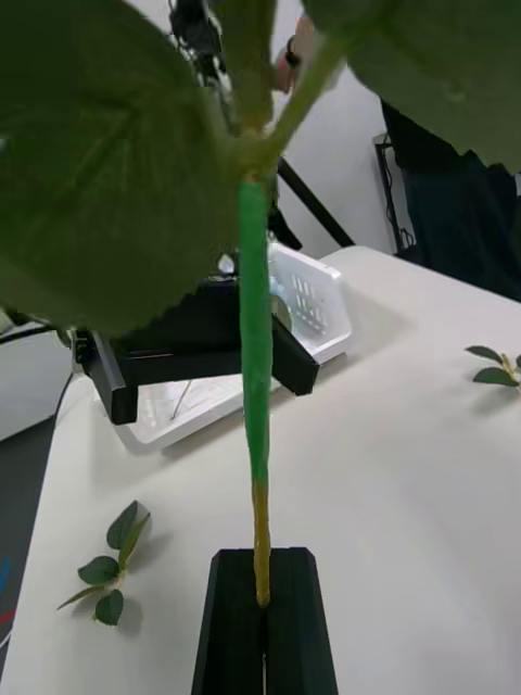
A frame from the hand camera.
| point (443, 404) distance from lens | 483 mm |
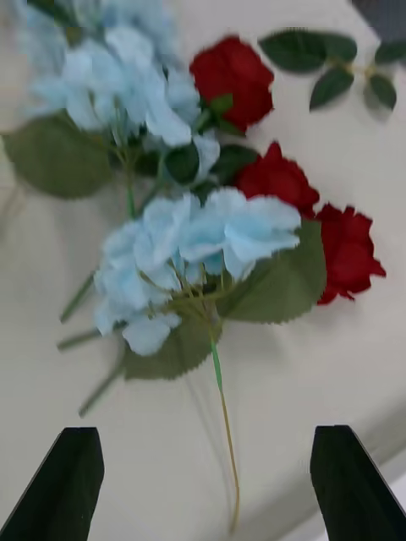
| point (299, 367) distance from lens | 323 mm |
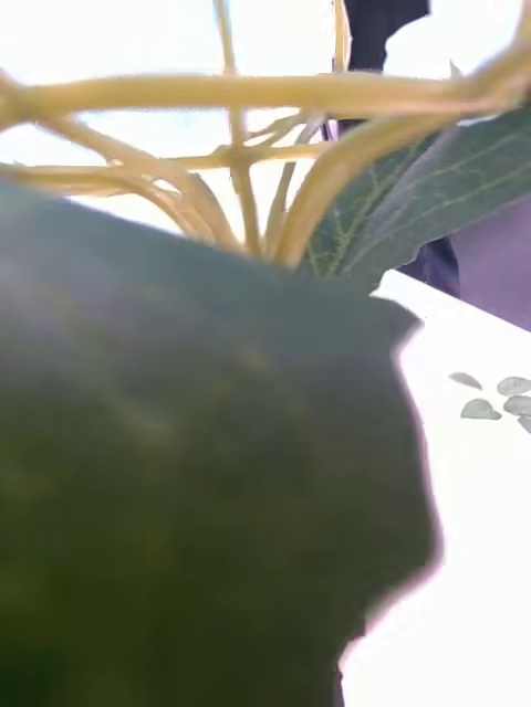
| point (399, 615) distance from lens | 356 mm |
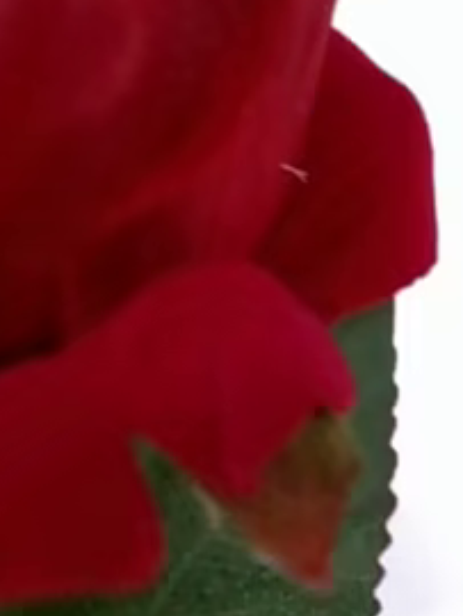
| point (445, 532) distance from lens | 340 mm |
